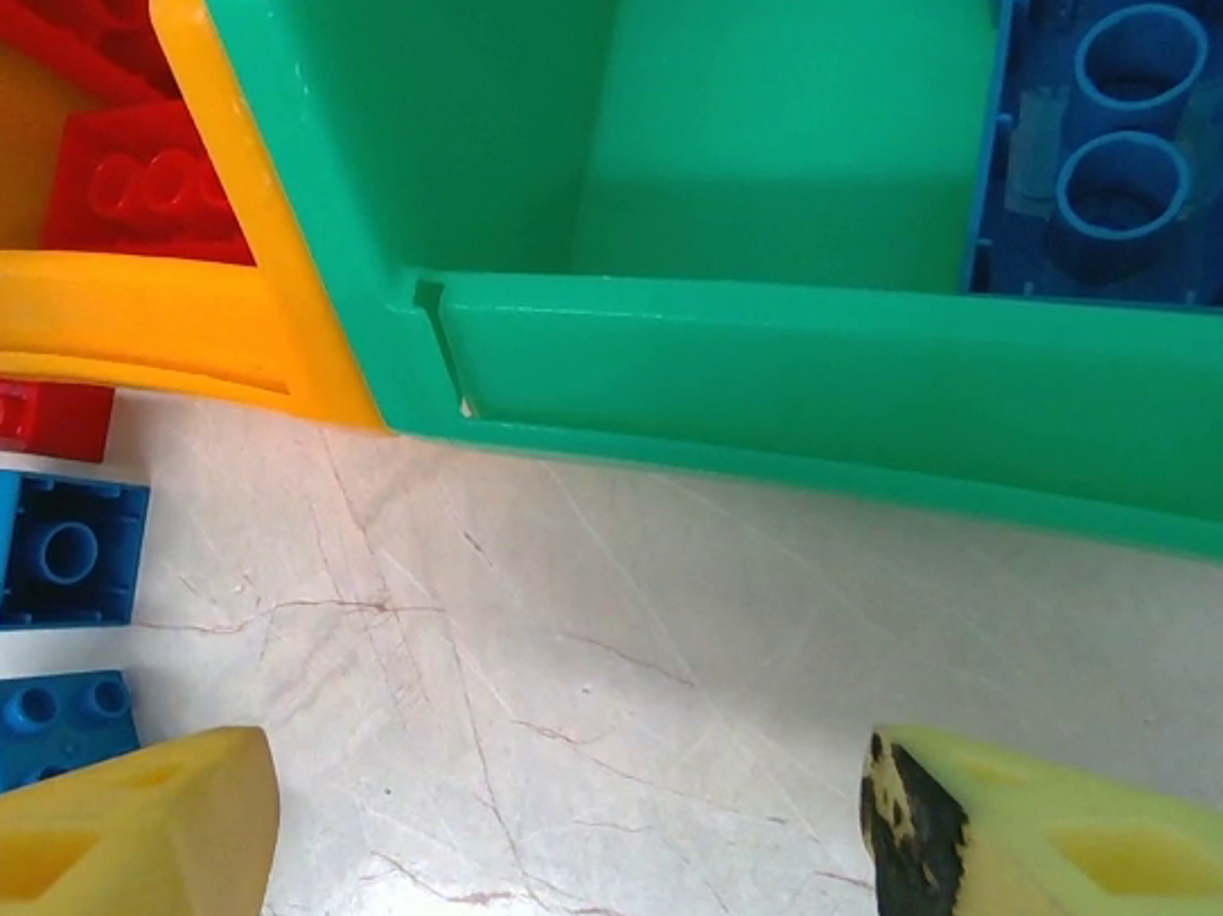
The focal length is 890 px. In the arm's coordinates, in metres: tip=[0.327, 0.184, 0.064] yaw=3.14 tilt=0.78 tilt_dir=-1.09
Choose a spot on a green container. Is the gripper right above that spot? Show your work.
Green container: at (626, 165)
Spot straight below the gripper: (705, 725)
Offset right in the image ≈ -0.007 m
Offset up in the image ≈ 0.094 m
Image right, in the arm's axes = (cos(yaw), sin(yaw)) = (cos(3.14), sin(3.14)) = (-1.000, 0.002)
Image up, in the arm's axes = (-sin(yaw), cos(yaw)) = (-0.002, -1.000)
Move = offset right * image right + offset up * image up = -0.007 * (-1.000, 0.002) + 0.094 * (-0.002, -1.000) = (0.007, -0.094) m
New position = tip + move = (0.327, 0.184) + (0.007, -0.094) = (0.334, 0.090) m
Length of the move = sqrt(0.007^2 + (-0.094)^2) = 0.094 m
Lined up (within 0.02 m)? 0.094 >= 0.02, so no
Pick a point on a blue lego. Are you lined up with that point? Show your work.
Blue lego: at (5, 549)
Spot straight below the gripper: (705, 725)
Offset right in the image ≈ -0.130 m
Offset up in the image ≈ 0.031 m
Image right, in the arm's axes = (cos(yaw), sin(yaw)) = (cos(3.14), sin(3.14)) = (-1.000, 0.002)
Image up, in the arm's axes = (-sin(yaw), cos(yaw)) = (-0.002, -1.000)
Move = offset right * image right + offset up * image up = -0.130 * (-1.000, 0.002) + 0.031 * (-0.002, -1.000) = (0.130, -0.031) m
New position = tip + move = (0.327, 0.184) + (0.130, -0.031) = (0.457, 0.153) m
Length of the move = sqrt(0.130^2 + (-0.031)^2) = 0.134 m
Lined up (within 0.02 m)? 0.134 >= 0.02, so no
